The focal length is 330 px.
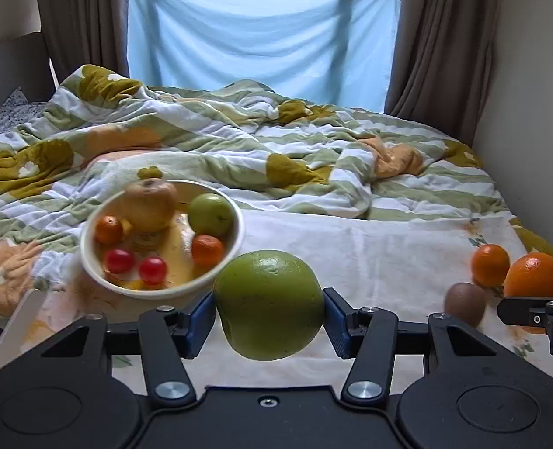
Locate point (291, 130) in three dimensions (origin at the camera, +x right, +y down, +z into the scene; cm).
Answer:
(5.1, -31.8, 107.8)

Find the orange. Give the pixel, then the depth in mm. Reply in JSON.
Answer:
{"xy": [535, 273], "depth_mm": 172}

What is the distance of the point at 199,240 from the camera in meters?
0.341

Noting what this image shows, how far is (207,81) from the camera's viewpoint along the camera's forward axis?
146.6 cm

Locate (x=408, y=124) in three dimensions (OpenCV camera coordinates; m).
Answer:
(0.544, -0.407, 1.216)

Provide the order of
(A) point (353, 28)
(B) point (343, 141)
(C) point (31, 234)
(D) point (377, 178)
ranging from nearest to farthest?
(C) point (31, 234) < (D) point (377, 178) < (B) point (343, 141) < (A) point (353, 28)

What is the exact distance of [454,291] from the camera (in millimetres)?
317

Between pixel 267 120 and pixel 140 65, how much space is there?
0.821 m

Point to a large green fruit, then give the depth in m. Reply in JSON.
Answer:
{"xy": [269, 306], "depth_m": 0.119}

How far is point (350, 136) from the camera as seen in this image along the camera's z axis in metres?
1.026

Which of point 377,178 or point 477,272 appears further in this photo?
point 377,178

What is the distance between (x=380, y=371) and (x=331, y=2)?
154.8cm

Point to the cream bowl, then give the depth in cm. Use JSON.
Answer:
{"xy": [94, 262], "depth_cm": 32.3}

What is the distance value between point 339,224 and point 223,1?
1.321m

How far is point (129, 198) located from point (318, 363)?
0.272 metres

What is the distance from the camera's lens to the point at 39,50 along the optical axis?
108.6cm

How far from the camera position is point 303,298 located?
0.123 meters

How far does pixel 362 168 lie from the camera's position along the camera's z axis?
82.9 centimetres

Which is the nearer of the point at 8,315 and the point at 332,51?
the point at 8,315

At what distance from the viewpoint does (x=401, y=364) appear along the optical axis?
0.920 ft
